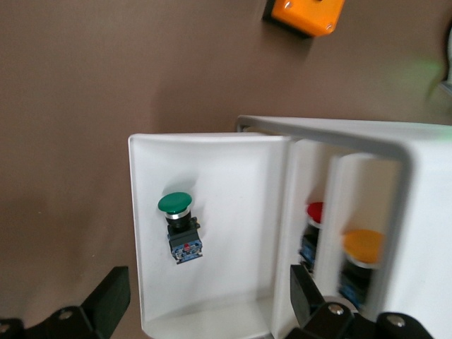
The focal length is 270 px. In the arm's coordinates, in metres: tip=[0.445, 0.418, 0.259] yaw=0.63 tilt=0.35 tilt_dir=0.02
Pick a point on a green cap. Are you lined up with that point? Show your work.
Green cap: pixel (174, 203)
Going straight down, the gripper lands at: (175, 179)
Error right in the image ≈ -0.005 m
Error up in the image ≈ -0.019 m
Image right, in the arm's axes = (cos(yaw), sin(yaw)) = (cos(0.63), sin(0.63)) = (0.808, 0.589)
Image up, in the arm's axes = (-sin(yaw), cos(yaw)) = (-0.589, 0.808)
Move = error right * image right + error up * image up = -0.005 * (0.808, 0.589) + (-0.019) * (-0.589, 0.808) = (0.007, -0.018) m
Goal = tip + move = (0.445, 0.418) + (0.007, -0.018) = (0.452, 0.400) m
Distance to move = sqrt(0.007^2 + (-0.018)^2) = 0.019 m
Lined up (within 0.02 m)? 0.019 < 0.02, so yes
